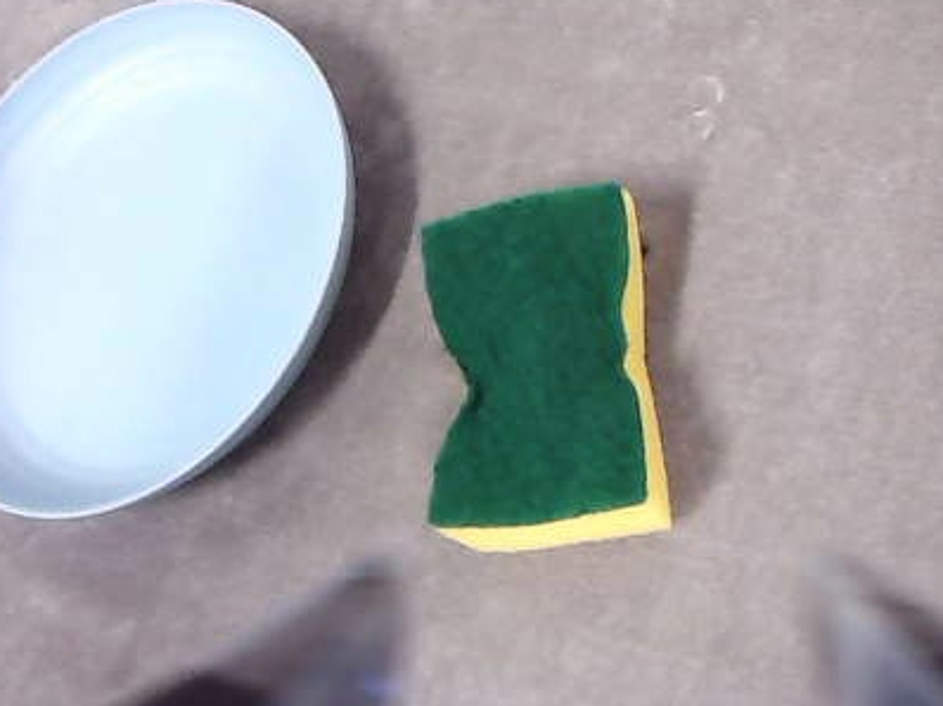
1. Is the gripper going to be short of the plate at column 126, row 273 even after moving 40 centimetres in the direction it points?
no
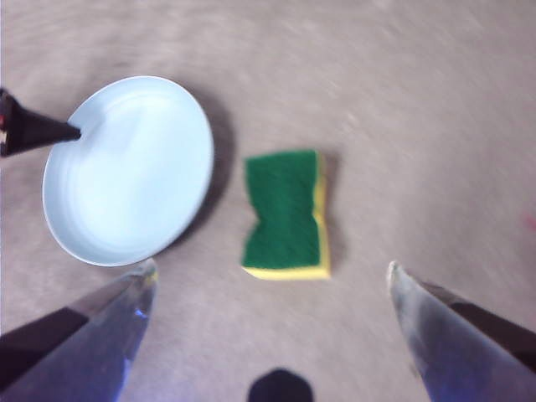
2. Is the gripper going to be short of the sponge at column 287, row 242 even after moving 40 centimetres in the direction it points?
no
